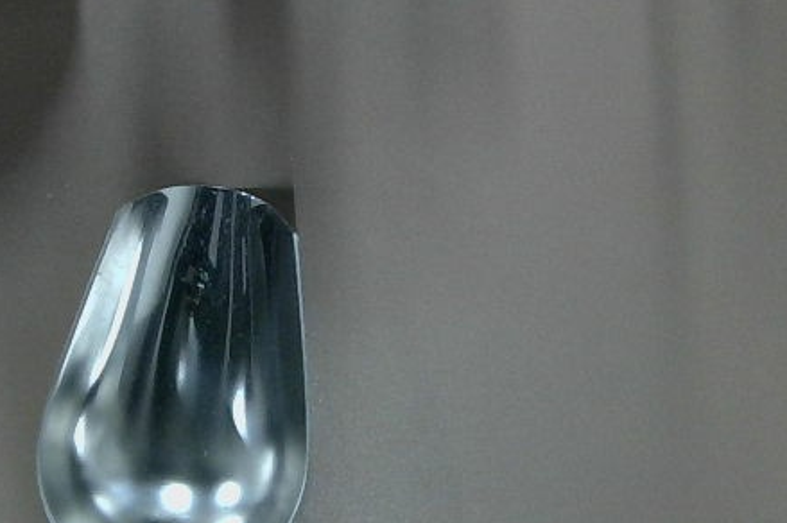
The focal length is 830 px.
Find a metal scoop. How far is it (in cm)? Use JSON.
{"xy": [174, 427], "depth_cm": 30.2}
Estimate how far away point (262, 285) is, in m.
0.314
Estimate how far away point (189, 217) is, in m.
0.312
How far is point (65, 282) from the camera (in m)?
0.334
